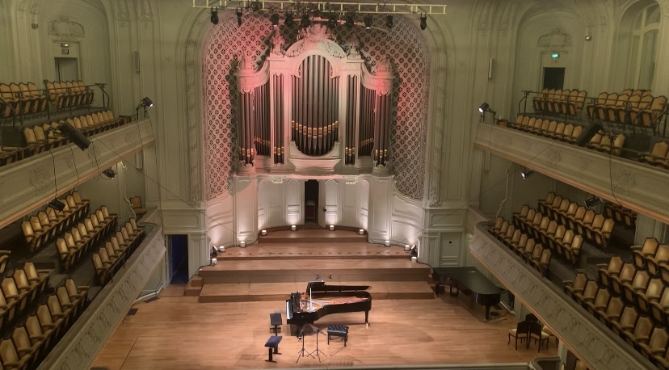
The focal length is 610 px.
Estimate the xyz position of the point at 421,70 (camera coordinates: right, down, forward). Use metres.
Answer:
(2.04, -2.68, 14.41)

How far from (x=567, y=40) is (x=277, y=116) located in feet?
22.5

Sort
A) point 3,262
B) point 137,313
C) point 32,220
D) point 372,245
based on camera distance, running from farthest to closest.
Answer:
point 372,245
point 137,313
point 32,220
point 3,262

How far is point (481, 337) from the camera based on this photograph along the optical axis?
38.9ft

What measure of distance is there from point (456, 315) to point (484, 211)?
9.44 ft

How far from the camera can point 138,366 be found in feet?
34.4

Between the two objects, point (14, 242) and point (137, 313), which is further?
point (137, 313)

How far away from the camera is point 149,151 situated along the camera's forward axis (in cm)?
1356

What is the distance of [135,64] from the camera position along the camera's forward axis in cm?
1303

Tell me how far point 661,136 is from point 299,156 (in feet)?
26.5

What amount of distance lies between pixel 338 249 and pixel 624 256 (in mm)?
6810

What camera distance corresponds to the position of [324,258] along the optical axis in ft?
47.9

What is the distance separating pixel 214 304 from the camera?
1318cm

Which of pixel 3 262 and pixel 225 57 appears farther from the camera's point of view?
pixel 225 57

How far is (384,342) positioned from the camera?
11523 millimetres

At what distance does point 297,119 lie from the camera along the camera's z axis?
48.8ft

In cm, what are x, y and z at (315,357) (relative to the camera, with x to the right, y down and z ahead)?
(-34, 306, 1091)

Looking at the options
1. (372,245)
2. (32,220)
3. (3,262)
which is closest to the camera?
(3,262)

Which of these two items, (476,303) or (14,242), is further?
(476,303)

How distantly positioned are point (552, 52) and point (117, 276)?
407 inches

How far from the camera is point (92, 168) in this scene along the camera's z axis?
979cm

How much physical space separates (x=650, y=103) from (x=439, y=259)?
6.50 meters

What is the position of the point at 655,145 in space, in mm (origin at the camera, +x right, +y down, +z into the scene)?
(4425, -540, 8461)
